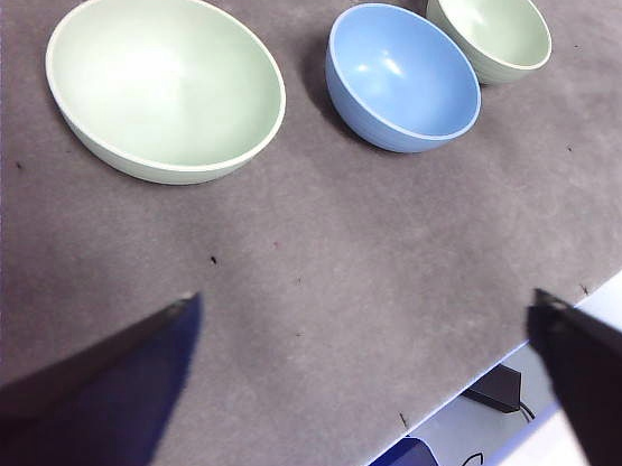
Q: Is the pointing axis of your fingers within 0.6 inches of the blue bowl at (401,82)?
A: No
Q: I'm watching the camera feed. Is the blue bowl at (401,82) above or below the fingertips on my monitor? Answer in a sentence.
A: The blue bowl at (401,82) appears above the fingertips in the picture.
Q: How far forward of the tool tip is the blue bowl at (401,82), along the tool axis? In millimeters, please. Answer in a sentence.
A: Counting only the direction the gripper points, the blue bowl at (401,82) is ahead of the jaw tips by 362 millimeters.
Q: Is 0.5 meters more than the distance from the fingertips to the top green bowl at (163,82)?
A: Yes
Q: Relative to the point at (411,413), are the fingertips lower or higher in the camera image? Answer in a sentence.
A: The fingertips are higher in the camera image.
